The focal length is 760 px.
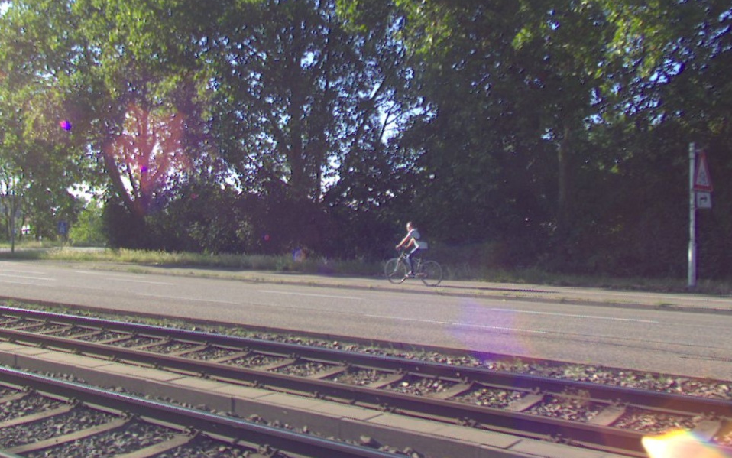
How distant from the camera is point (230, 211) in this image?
116 feet

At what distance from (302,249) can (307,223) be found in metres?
1.08

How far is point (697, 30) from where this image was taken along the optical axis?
65.5ft

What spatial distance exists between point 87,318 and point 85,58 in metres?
29.4

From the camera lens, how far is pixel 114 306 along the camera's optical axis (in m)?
14.2

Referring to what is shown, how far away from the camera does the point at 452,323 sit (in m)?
13.5

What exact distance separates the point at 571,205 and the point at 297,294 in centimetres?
1103

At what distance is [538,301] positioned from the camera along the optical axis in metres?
19.0

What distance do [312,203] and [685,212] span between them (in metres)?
14.2

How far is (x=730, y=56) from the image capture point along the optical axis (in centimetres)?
2242

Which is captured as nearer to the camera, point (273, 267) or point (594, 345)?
point (594, 345)

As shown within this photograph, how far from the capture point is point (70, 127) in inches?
1194

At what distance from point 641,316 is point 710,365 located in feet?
22.9

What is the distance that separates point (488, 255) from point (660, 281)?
5.20 meters

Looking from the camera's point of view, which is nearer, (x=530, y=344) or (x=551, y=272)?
(x=530, y=344)

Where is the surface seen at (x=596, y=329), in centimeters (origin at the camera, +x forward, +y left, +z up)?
(1328, -360, -155)

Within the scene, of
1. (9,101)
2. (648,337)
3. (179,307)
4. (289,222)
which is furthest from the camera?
(9,101)

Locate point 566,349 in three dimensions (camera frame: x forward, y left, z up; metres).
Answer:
(10.22, -2.43, -1.45)

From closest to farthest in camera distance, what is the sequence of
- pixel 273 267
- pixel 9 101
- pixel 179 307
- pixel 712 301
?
pixel 179 307 < pixel 712 301 < pixel 273 267 < pixel 9 101

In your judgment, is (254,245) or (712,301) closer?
(712,301)

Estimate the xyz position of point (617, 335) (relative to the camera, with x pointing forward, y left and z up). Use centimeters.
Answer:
(1233, -363, -152)

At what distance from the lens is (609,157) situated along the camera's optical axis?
25762 mm

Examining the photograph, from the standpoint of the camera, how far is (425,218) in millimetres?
27758
